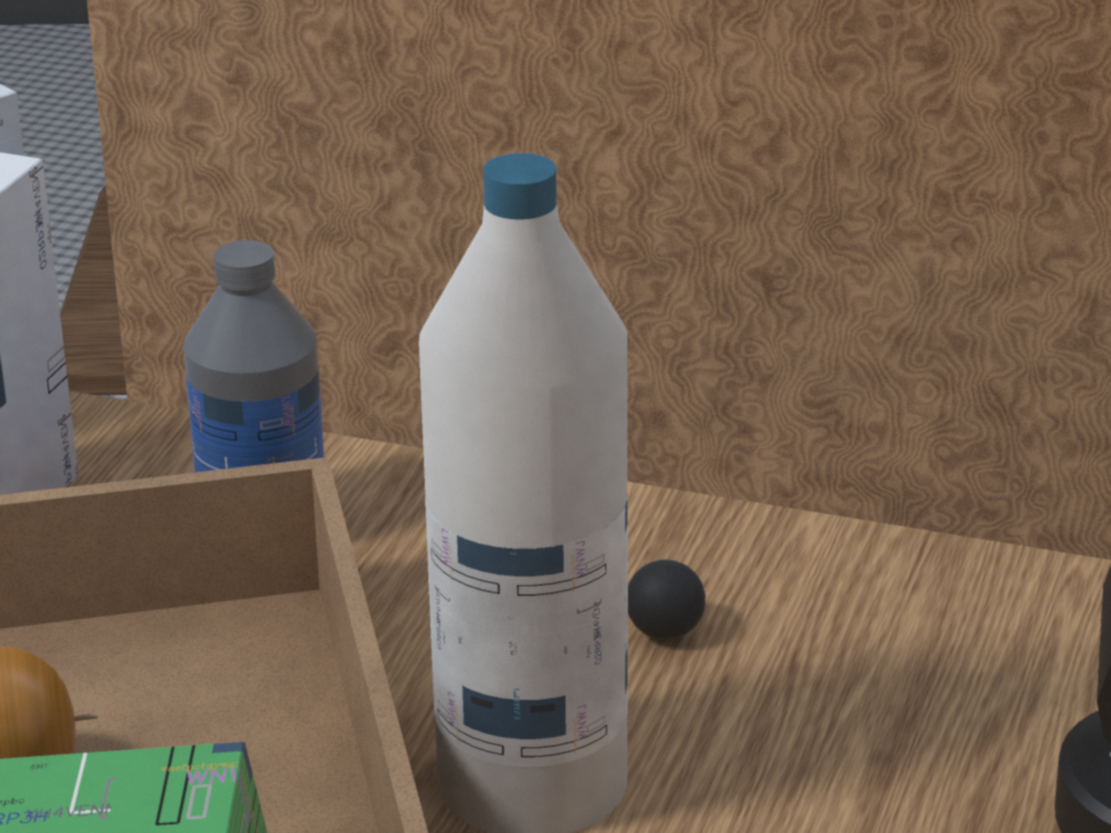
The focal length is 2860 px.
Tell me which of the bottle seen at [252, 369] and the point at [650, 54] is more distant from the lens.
the point at [650, 54]
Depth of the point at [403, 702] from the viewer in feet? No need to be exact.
about 5 ft
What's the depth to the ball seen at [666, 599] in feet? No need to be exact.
about 5 ft
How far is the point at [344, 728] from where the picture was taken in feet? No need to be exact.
about 4 ft
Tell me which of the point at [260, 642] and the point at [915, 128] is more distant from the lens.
the point at [915, 128]
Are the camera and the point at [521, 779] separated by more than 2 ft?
yep
